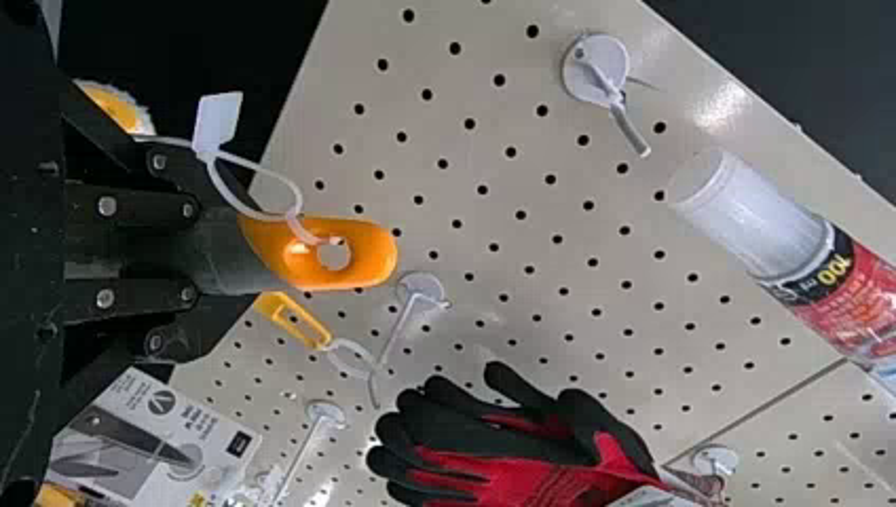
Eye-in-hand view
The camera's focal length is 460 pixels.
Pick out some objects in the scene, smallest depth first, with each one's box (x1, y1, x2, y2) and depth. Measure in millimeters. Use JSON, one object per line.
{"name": "red spray can", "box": [670, 148, 896, 382], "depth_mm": 177}
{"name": "red and black glove", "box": [368, 363, 666, 507], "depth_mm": 227}
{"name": "white pegboard hook", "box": [562, 34, 651, 158], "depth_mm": 233}
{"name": "white pegboard hook", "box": [368, 273, 450, 410], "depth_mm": 322}
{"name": "white pegboard hook", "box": [691, 446, 740, 477], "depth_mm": 370}
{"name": "white pegboard hook", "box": [273, 401, 347, 505], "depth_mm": 406}

